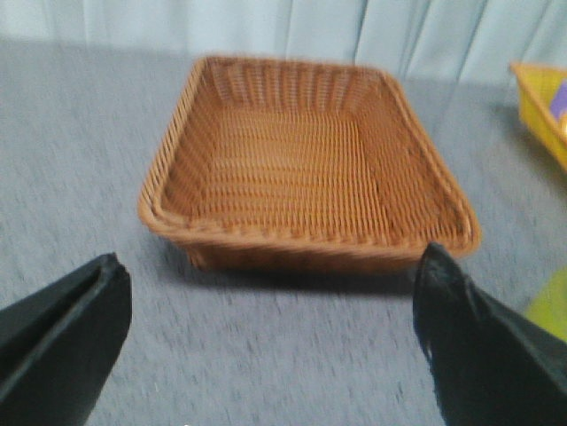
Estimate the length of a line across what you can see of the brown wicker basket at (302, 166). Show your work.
Physical size ≈ 23.8 cm
Edges: (154, 161), (446, 168)
Size in the image = √((446 − 154)² + (168 − 161)²) = 292 px
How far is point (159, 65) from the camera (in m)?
0.648
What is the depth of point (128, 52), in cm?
67.4
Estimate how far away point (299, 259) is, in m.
0.306
